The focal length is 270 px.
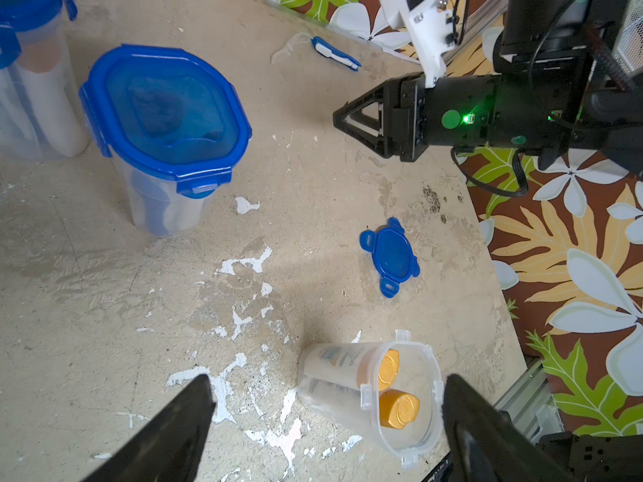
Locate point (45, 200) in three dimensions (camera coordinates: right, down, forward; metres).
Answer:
(-0.235, -0.033, 0.236)

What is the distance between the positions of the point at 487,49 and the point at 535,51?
0.589 m

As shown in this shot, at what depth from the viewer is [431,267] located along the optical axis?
488 millimetres

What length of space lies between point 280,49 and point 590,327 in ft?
2.477

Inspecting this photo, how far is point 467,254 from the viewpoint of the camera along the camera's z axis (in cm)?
56.2

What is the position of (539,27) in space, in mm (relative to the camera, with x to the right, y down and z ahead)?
(151, -139, 182)

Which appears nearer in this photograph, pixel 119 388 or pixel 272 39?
pixel 119 388

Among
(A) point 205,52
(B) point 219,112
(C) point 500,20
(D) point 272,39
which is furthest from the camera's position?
(C) point 500,20

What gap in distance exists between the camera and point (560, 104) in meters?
0.196

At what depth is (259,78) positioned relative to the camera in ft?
1.290

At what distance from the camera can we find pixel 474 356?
488 millimetres

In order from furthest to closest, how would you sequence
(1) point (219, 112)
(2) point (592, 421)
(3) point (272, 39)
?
1. (2) point (592, 421)
2. (3) point (272, 39)
3. (1) point (219, 112)

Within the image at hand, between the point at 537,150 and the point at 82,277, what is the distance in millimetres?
395

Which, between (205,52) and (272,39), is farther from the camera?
(272,39)

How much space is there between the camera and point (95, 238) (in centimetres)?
24.8

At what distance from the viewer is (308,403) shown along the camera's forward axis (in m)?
0.296

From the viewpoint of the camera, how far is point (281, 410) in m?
0.292

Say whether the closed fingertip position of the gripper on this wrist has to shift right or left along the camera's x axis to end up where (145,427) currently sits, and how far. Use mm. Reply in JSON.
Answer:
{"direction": "left", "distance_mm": 48}

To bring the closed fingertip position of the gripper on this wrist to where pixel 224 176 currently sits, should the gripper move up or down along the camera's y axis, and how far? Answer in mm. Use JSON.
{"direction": "up", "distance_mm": 88}

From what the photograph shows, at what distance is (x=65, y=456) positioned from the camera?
0.675 ft

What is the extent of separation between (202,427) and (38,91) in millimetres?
224

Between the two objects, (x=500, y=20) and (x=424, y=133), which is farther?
(x=500, y=20)

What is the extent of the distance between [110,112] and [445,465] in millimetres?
529

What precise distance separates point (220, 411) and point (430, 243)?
0.413m

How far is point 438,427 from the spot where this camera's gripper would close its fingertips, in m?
0.184

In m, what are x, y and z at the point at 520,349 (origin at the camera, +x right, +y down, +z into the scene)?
(0.430, 0.219, 0.576)

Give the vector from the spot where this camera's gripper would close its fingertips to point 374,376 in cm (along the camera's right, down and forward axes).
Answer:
(3.7, 4.5, 10.7)
